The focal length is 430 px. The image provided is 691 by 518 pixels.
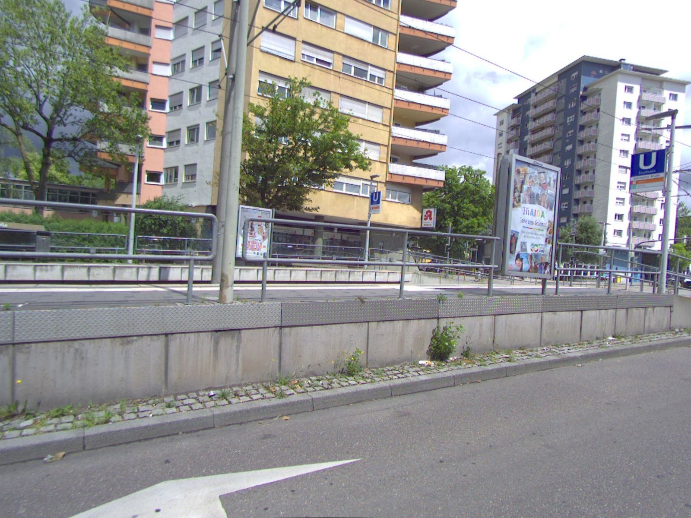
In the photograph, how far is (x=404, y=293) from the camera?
6.04 metres

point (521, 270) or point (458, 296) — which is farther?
point (521, 270)

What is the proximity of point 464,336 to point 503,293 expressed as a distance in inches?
43.9

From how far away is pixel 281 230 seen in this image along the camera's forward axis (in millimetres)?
33206

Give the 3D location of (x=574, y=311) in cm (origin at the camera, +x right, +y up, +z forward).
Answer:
(417, -92, 794)

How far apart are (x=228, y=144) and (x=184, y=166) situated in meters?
29.7

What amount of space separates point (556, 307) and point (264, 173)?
18.7 m

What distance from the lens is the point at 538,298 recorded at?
7240 millimetres

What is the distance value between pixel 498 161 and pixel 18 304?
6534mm

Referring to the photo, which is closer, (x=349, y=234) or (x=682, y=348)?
(x=682, y=348)

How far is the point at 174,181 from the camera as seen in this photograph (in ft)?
104

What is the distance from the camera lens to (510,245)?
6967 millimetres

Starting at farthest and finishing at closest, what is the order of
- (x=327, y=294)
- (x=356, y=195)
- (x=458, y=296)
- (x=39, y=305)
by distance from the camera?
(x=356, y=195)
(x=458, y=296)
(x=327, y=294)
(x=39, y=305)

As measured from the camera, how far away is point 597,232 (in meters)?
63.8

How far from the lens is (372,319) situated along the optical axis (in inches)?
212

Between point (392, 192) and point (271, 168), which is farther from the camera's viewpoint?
point (392, 192)

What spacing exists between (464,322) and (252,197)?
812 inches

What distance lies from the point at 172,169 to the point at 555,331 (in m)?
31.2

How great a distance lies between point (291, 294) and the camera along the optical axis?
17.8 ft

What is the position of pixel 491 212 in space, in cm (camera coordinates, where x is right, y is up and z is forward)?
(230, 71, 683)

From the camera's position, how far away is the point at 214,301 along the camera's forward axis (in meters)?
4.37

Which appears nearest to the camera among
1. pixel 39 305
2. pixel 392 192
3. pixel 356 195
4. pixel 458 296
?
pixel 39 305

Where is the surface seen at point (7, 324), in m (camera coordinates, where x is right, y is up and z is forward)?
(-2.73, -0.51, 3.33)
